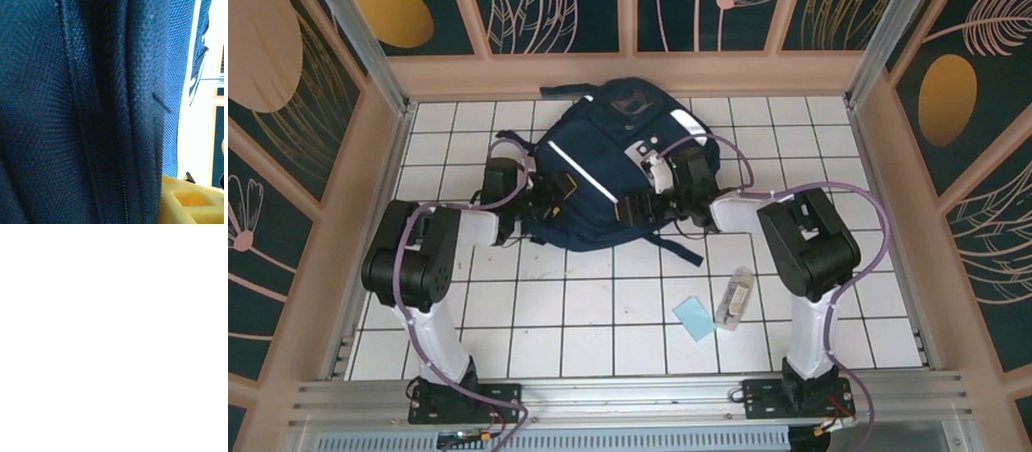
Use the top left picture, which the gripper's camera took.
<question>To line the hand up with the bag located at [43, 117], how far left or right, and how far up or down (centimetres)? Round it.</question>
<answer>left by 2 cm, up by 5 cm</answer>
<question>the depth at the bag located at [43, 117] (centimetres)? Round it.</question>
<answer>approximately 5 cm</answer>
